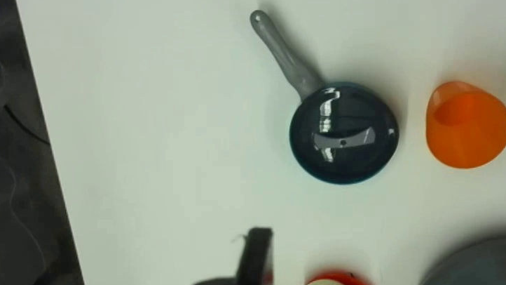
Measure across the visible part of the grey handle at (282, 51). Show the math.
Actual size ≈ 9.8 cm
Edges: (253, 12), (313, 91)
Size in pixels = √((313 − 253)² + (91 − 12)²) = 99 px
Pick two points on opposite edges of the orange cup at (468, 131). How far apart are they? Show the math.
Actual size ≈ 8.3 cm
Edges: (468, 84), (468, 168)
Size in pixels = 168 − 84 = 84 px
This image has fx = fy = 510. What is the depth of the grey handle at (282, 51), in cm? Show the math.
Distance from the camera = focal length × actual size ÷ size in pixels = 510 × 9.8 ÷ 99 = 50.5 cm
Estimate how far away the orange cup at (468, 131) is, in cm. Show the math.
Distance from the camera = focal length × actual size ÷ size in pixels = 510 × 8.3 ÷ 84 = 50.4 cm
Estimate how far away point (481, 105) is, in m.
0.520
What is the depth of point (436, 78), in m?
0.545
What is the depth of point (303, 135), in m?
0.551
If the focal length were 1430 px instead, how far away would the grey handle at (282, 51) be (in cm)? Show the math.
Distance from the camera = focal length × actual size ÷ size in pixels = 1430 × 9.8 ÷ 99 = 141.6 cm
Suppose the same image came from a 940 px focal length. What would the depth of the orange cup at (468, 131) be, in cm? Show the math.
Distance from the camera = focal length × actual size ÷ size in pixels = 940 × 8.3 ÷ 84 = 92.9 cm
